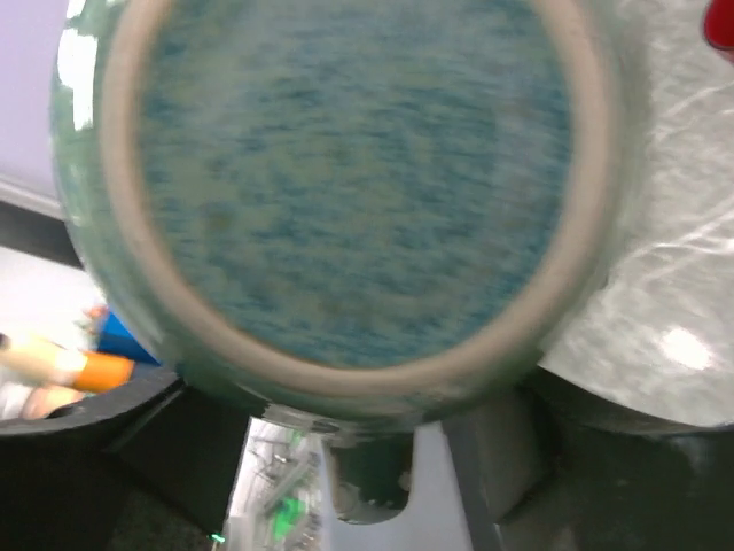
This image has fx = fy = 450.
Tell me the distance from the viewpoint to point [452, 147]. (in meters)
Maybe 0.060 meters.
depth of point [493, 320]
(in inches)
Depth: 2.5 inches.
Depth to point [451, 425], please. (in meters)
The depth is 0.591 meters.
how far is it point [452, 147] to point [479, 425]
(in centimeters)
Just about 7.5 centimeters.
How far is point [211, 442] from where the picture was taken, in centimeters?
I'd say 9.6 centimeters.
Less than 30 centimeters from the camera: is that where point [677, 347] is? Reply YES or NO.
NO
